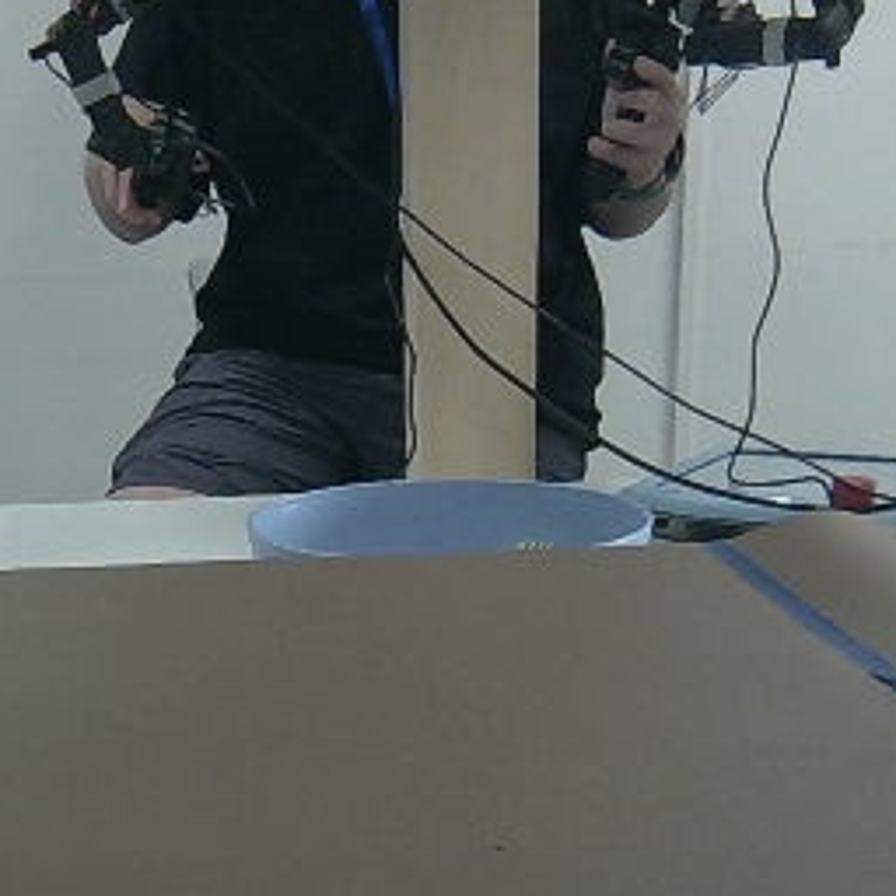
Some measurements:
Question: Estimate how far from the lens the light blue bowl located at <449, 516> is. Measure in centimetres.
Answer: Roughly 88.4 cm

